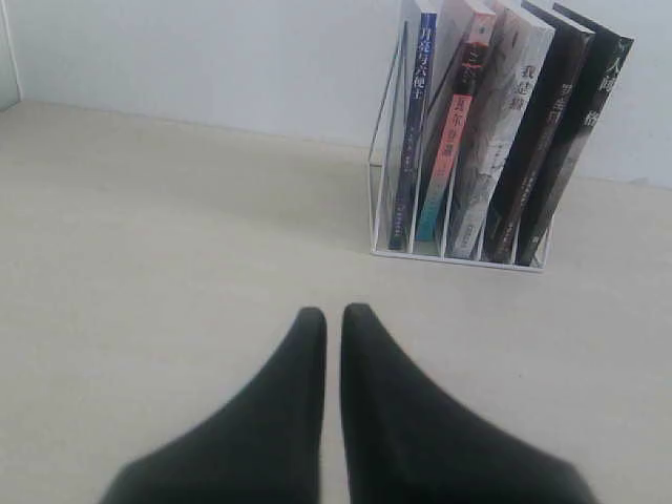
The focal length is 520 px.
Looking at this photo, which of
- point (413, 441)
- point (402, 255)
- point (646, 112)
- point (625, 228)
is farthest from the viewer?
point (646, 112)

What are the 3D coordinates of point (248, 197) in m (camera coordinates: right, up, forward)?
(-0.091, 0.032, 0.544)

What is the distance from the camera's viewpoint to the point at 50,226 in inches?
18.28

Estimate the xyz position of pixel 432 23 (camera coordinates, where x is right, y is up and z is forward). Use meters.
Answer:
(0.071, 0.148, 0.376)

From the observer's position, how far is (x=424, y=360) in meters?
0.375

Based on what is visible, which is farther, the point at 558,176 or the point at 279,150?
the point at 279,150

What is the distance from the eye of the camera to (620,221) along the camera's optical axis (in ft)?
1.931

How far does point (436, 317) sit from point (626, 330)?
158mm

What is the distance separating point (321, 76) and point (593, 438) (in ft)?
1.575

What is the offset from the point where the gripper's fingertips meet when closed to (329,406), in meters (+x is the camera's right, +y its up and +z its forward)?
(-0.005, -0.084, 0.217)

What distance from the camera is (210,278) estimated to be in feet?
1.398

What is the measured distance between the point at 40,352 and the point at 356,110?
450 mm

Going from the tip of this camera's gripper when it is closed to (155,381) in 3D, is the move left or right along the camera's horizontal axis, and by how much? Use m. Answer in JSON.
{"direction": "left", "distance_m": 0.116}

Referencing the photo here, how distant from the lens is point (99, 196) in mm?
515

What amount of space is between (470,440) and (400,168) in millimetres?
393

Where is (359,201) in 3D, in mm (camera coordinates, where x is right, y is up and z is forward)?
(28, 30, 566)

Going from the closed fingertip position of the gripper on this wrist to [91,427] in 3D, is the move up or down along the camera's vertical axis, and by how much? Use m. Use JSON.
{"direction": "down", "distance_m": 0.083}

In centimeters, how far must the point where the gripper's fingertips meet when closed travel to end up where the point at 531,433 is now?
26.5

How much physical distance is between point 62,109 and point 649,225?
73.4 centimetres

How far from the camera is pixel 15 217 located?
18.49 inches

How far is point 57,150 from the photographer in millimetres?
588

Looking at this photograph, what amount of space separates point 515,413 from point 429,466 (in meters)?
0.322

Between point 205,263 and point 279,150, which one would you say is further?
point 279,150

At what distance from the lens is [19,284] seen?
39.7 cm

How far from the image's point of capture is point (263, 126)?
2.247 feet

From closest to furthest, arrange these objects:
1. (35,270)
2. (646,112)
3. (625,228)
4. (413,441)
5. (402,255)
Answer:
1. (413,441)
2. (35,270)
3. (402,255)
4. (625,228)
5. (646,112)

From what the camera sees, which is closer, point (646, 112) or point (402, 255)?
point (402, 255)
